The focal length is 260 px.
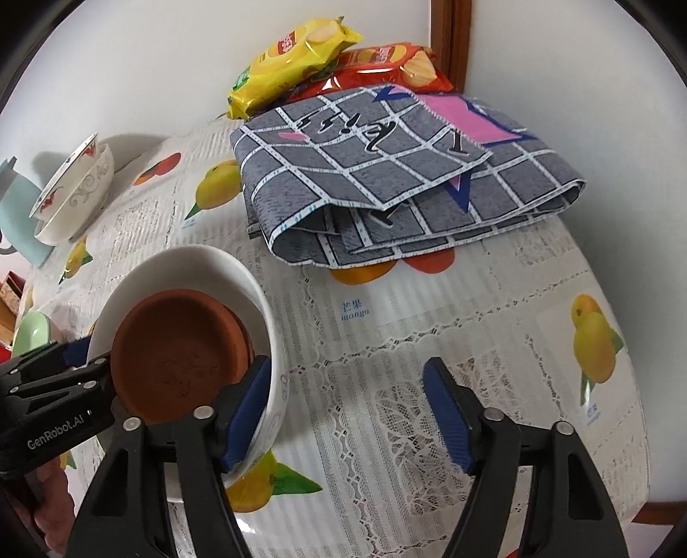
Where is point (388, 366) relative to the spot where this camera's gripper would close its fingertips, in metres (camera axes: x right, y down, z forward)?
(0.020, 0.004, 0.010)

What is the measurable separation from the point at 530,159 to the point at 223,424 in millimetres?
251

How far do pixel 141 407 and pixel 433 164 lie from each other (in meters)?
0.225

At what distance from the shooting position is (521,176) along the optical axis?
15.5 centimetres

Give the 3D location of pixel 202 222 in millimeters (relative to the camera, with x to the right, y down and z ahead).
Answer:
(-130, -62, 203)

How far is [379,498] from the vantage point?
10.6 cm

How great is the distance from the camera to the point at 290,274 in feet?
0.553

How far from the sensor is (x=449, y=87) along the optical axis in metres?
0.208

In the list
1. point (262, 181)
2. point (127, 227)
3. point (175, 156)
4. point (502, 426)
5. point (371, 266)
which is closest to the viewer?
point (502, 426)

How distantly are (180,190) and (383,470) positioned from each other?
0.308 m

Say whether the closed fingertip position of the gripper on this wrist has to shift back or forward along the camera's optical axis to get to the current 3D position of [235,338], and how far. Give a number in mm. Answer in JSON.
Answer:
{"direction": "back", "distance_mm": 24}

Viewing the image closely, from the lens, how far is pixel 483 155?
6.53 inches

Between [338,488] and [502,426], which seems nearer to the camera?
[502,426]

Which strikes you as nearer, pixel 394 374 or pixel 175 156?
pixel 394 374

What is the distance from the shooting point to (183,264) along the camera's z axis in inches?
4.64

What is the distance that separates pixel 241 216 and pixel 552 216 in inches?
10.54

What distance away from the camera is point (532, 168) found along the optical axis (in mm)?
152

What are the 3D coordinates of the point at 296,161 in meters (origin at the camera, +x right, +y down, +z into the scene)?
(-0.032, -0.081, 0.146)

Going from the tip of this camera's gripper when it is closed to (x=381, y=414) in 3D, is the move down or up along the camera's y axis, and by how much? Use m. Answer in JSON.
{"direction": "down", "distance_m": 0.027}

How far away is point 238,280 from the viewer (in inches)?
4.38

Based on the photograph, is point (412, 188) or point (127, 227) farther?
point (127, 227)

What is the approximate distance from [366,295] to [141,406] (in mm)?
139

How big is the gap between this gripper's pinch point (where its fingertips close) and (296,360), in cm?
3.5

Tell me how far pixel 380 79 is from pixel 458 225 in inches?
8.31

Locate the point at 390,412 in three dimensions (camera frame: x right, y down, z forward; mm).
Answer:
(22, 63, 128)

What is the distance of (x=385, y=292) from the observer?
158 millimetres

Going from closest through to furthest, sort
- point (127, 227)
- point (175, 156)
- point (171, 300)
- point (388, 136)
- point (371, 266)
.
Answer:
point (171, 300) → point (371, 266) → point (388, 136) → point (127, 227) → point (175, 156)
